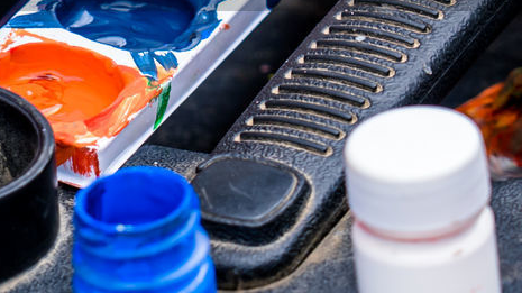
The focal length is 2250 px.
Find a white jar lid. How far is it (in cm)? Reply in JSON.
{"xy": [417, 170], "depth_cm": 44.9}
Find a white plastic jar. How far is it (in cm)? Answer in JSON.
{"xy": [421, 228], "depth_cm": 45.5}
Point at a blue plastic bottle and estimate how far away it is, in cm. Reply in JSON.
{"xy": [145, 285], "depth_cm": 45.7}
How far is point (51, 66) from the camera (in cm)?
57.2
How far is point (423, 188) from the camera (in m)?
0.449
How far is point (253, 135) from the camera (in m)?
0.540
